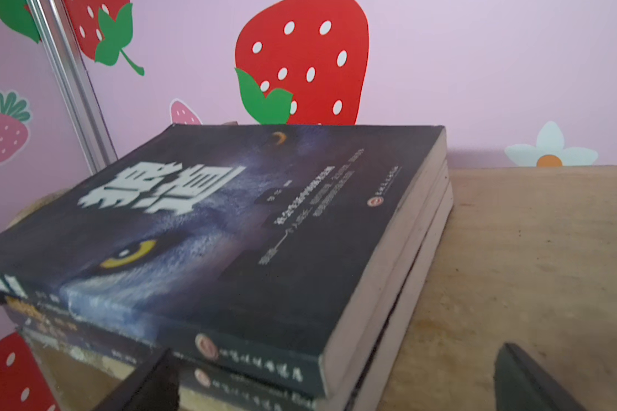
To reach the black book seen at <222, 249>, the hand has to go left.
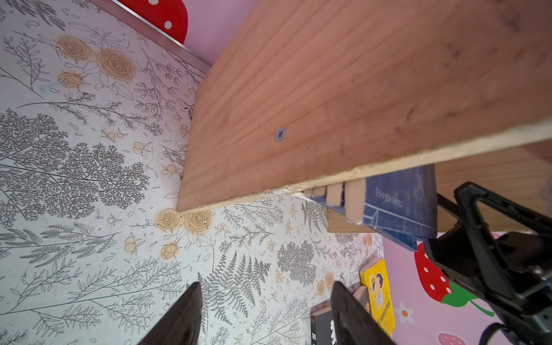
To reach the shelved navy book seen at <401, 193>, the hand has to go right.
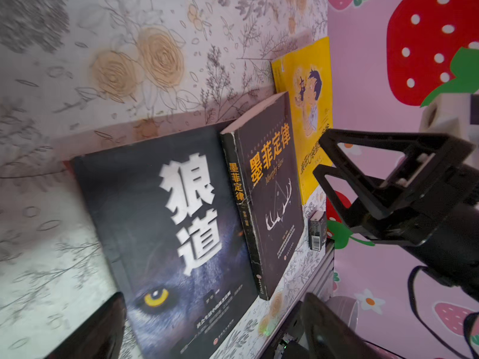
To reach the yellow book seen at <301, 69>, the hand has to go right.
